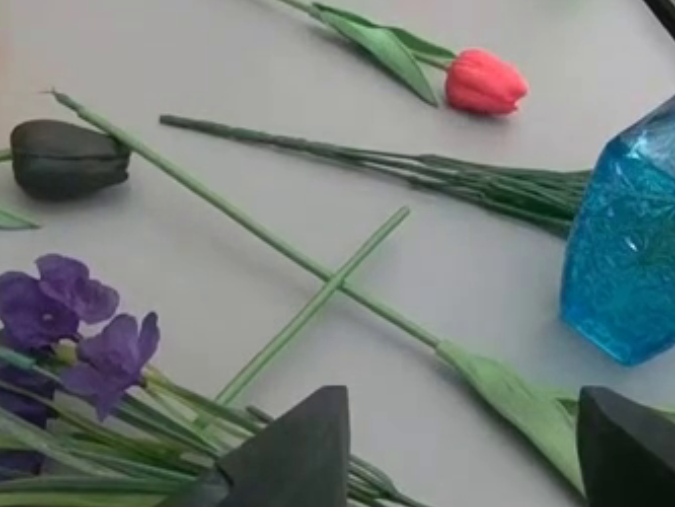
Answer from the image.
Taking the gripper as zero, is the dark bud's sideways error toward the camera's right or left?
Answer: left
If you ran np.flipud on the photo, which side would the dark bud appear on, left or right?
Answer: left
